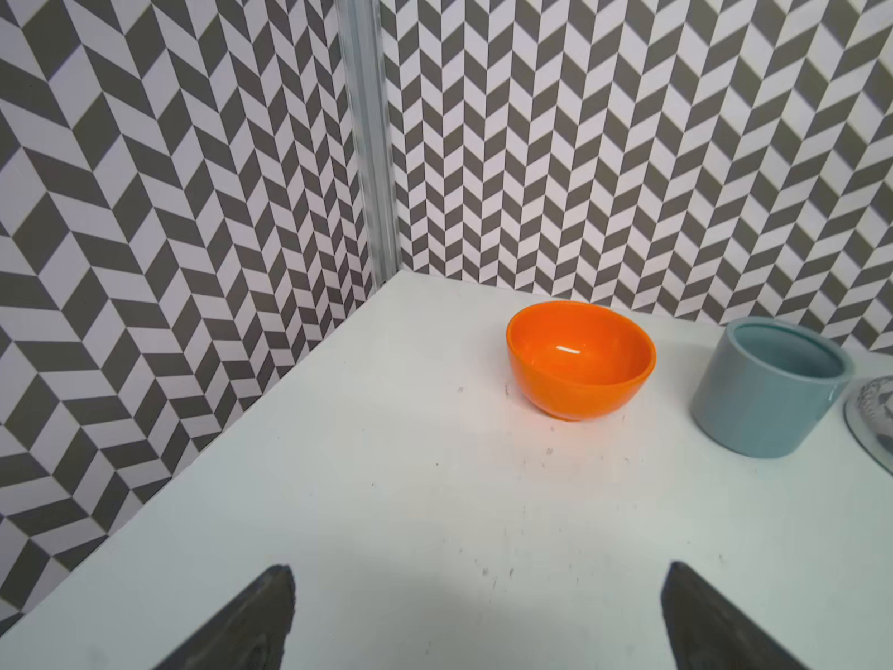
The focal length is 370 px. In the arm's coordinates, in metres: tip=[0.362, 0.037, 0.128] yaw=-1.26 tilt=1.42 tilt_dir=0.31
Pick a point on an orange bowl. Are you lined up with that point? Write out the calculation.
Orange bowl: at (579, 360)
Where the gripper would land if lowered straight down: below the picture
Error right in the picture ≈ 0.133 m
Error up in the picture ≈ 0.253 m
Picture right, in the arm's axes = (cos(yaw), sin(yaw)) = (cos(-1.26), sin(-1.26)) = (0.306, -0.952)
Picture up, in the arm's axes = (-sin(yaw), cos(yaw)) = (0.952, 0.306)
Move = error right × picture right + error up × picture up = 0.133 × (0.306, -0.952) + 0.253 × (0.952, 0.306) = (0.282, -0.049) m
New position = tip + move = (0.362, 0.037) + (0.282, -0.049) = (0.644, -0.012) m
Distance to move = √(0.282² + (-0.049)²) = 0.286 m
Lined up (within 0.02 m)? 0.286 ≥ 0.02, so no
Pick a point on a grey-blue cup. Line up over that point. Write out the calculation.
Grey-blue cup: at (765, 388)
Where the gripper would land if lowered straight down: below the picture
Error right in the picture ≈ 0.221 m
Error up in the picture ≈ 0.151 m
Picture right, in the arm's axes = (cos(yaw), sin(yaw)) = (cos(-1.26), sin(-1.26)) = (0.306, -0.952)
Picture up, in the arm's axes = (-sin(yaw), cos(yaw)) = (0.952, 0.306)
Move = error right × picture right + error up × picture up = 0.221 × (0.306, -0.952) + 0.151 × (0.952, 0.306) = (0.211, -0.164) m
New position = tip + move = (0.362, 0.037) + (0.211, -0.164) = (0.573, -0.127) m
Distance to move = √(0.211² + (-0.164)²) = 0.267 m
Lined up before moving (within 0.02 m)? 0.267 ≥ 0.02, so no
